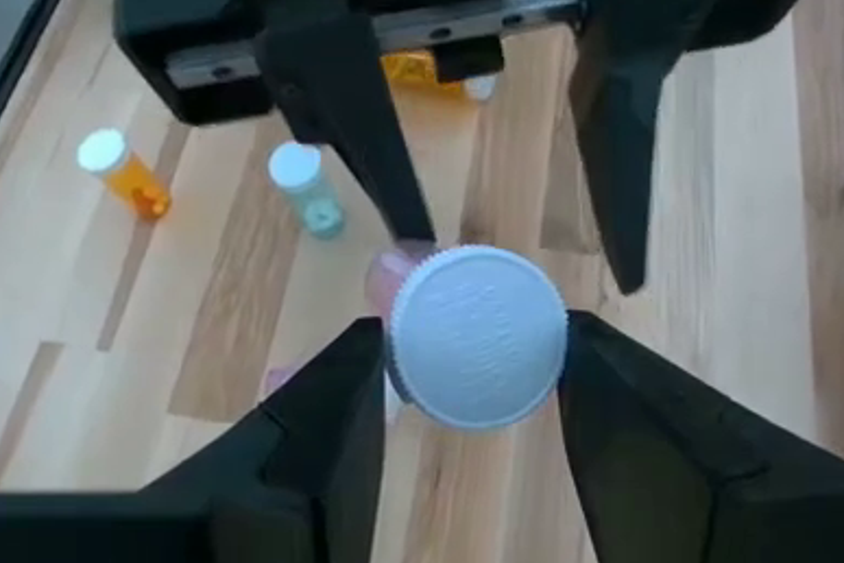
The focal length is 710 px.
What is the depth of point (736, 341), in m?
0.34
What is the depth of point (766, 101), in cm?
39.2
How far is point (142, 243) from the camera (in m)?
0.41
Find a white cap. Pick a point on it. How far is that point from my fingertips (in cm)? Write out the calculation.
Where the fingertips would meet: at (469, 346), depth ≈ 10.9 cm
White cap: at (480, 319), depth ≈ 9.7 cm
Forward = object depth - fingertip depth = 9.7 - 10.9 = -1.2 cm
Right of the fingertips ≈ 0.0 cm
Down from the fingertips ≈ -0.6 cm
Distance = √(forward² + right² + down²) = √((-1.2)² + 0.0² + (-0.6)²) = 1.3 cm
